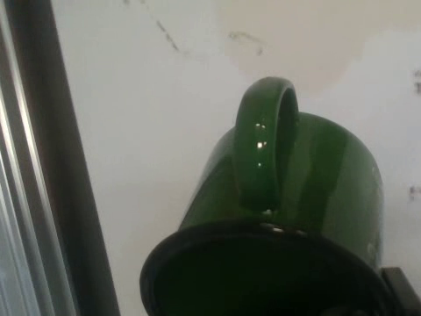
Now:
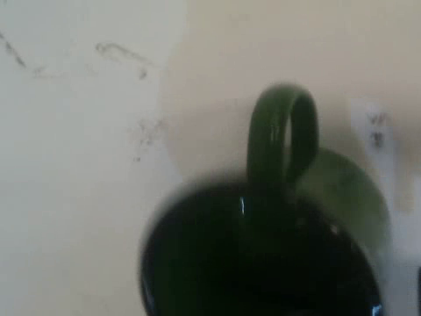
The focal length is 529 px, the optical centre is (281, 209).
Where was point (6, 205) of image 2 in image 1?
[151, 151]
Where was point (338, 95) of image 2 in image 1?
[393, 58]
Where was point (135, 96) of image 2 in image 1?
[252, 67]
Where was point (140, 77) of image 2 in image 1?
[258, 54]
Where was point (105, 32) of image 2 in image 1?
[236, 24]
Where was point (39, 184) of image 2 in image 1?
[178, 134]
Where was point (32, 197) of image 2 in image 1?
[171, 144]
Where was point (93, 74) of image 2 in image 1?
[225, 53]
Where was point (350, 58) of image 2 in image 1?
[401, 33]
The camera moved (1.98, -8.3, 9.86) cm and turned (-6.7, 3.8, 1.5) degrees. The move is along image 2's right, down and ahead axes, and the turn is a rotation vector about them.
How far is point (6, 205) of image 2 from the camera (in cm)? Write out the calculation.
In image 1: (151, 151)
Lens distortion: small
Corrected for the turn = (151, 151) rotated by (6.7, -3.8, -1.5) degrees = (108, 90)
Disparity in y = 90 - 205 = -115 px
Pixels from centre = 90 - 209 = -119 px
Depth = (focal length × move down - pixels from centre × move ahead) / disparity = (529 × (-8.3) - (-119) × 9.86) / (-115) = (-4390.7 - (-1173.34)) / (-115) = -3217.36 / (-115) = 28.0 cm
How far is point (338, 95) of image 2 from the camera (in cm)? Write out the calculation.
In image 1: (393, 58)
Lens distortion: small
Corrected for the turn = (393, 58) rotated by (6.7, -3.8, -1.5) degrees = (356, -12)
Disparity in y = -12 - 95 = -107 px
Pixels from centre = -12 - 209 = -221 px
Depth = (focal length × move down - pixels from centre × move ahead) / disparity = (529 × (-8.3) - (-221) × 9.86) / (-107) = (-4390.7 - (-2179.06)) / (-107) = -2211.64 / (-107) = 20.7 cm
